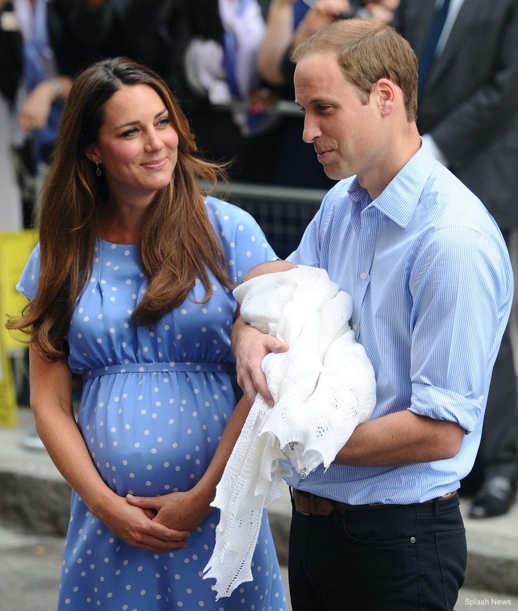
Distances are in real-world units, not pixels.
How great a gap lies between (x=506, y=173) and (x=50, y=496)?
304 centimetres

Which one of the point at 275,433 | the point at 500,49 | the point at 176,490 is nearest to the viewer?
the point at 275,433

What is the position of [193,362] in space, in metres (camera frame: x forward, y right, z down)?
(4.77, -0.18, 0.16)

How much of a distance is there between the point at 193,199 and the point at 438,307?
1.55 m

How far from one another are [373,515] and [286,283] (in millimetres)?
569

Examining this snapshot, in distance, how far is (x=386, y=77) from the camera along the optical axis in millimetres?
3582

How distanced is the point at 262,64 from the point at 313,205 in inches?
28.5

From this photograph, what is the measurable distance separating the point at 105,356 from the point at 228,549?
101cm

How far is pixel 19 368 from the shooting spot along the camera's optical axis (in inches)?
437

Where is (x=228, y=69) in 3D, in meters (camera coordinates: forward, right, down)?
(8.77, -0.15, -1.19)

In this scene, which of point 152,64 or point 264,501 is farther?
point 152,64

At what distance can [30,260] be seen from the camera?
4.99 meters

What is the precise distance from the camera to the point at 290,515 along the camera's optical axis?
25.2 ft

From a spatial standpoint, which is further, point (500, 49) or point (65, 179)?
point (500, 49)

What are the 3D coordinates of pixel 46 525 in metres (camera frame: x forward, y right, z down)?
(9.12, -1.11, 1.15)

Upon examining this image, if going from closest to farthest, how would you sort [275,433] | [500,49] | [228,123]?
1. [275,433]
2. [500,49]
3. [228,123]

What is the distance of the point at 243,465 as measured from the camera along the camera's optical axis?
371 cm

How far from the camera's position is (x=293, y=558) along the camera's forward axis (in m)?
4.29

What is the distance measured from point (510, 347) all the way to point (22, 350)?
172 inches

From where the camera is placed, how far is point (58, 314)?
477 cm

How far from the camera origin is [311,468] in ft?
11.3

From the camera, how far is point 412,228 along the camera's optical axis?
363cm

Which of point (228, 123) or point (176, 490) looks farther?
point (228, 123)
